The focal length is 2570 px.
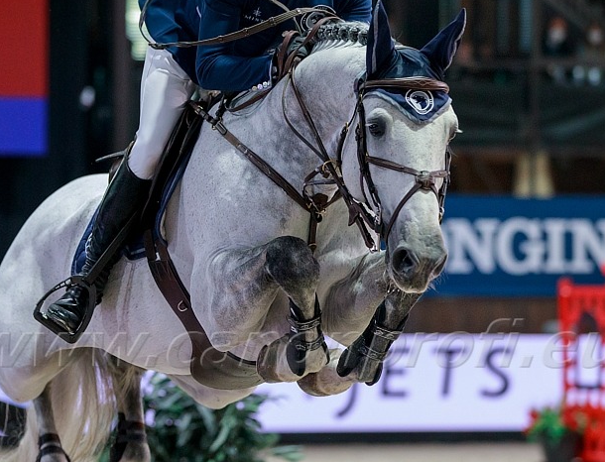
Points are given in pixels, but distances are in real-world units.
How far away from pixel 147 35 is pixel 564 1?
16.2 metres

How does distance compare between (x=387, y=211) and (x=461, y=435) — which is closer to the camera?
(x=387, y=211)

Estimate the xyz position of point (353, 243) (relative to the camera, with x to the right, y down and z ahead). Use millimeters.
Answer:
(138, 33, 6939)

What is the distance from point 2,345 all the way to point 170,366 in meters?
0.93

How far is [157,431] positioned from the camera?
965 centimetres

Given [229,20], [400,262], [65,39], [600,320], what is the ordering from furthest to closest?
[65,39] > [600,320] > [229,20] > [400,262]

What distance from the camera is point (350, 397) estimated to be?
60.3ft

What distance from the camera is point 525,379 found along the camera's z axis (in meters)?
19.0

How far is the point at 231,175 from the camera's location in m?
6.81

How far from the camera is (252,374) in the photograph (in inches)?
281

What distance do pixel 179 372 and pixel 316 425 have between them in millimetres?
11122

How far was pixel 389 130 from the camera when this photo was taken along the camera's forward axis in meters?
5.95

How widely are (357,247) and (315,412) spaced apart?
38.4 feet

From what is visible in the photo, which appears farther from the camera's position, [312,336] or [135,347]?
[135,347]

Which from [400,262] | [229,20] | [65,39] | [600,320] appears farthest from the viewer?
[65,39]

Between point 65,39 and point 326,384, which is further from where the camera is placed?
point 65,39

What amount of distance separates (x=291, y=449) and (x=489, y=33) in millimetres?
12995

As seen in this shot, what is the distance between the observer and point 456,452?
1827cm

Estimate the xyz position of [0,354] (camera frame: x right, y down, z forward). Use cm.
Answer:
(-96, 39, 821)

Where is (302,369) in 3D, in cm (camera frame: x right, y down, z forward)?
(0, 34, 630)

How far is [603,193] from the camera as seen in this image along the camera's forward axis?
24018 millimetres

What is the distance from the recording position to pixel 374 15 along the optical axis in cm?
606

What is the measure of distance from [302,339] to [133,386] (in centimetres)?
229
